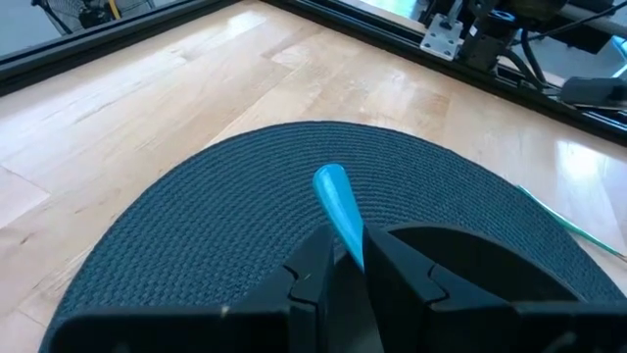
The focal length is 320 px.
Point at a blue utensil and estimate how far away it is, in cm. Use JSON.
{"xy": [331, 182], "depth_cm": 12.8}
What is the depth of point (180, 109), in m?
0.290
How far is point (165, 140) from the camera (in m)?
0.259
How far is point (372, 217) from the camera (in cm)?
24.6
